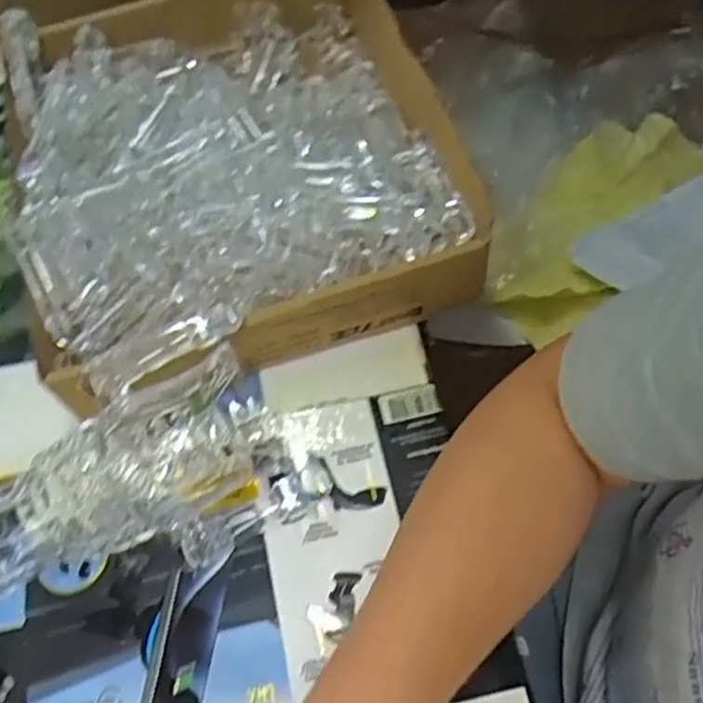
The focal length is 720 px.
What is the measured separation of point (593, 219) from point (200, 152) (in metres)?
0.40

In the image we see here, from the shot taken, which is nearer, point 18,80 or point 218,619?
point 218,619

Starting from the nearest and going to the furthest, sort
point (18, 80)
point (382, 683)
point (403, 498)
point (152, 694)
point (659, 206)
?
point (382, 683) < point (152, 694) < point (403, 498) < point (18, 80) < point (659, 206)

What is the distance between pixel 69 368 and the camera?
0.41 m

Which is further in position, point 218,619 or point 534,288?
point 534,288

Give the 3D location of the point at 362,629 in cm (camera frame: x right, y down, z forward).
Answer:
(0.5, 12.4, 31.2)

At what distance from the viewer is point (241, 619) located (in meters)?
0.39

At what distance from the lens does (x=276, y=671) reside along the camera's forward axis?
368 millimetres

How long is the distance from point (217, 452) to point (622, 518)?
0.833ft

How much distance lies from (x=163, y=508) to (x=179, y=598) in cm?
5.1

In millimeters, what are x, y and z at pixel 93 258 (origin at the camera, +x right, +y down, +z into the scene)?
(-157, -56, 446)

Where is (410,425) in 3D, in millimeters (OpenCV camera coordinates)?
(36, 46, 436)

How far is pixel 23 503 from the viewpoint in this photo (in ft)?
1.22

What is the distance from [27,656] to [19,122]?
1.229ft

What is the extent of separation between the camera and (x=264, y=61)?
58.2 centimetres

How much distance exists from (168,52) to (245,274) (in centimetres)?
23.2

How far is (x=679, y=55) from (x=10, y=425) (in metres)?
0.62

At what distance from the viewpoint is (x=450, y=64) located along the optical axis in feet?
2.49

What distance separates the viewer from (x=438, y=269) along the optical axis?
1.440 ft

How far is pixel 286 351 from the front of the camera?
449 millimetres

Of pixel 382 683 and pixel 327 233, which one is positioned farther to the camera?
pixel 327 233

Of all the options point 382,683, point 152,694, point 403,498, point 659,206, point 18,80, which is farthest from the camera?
point 659,206

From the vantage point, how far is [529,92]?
770 millimetres
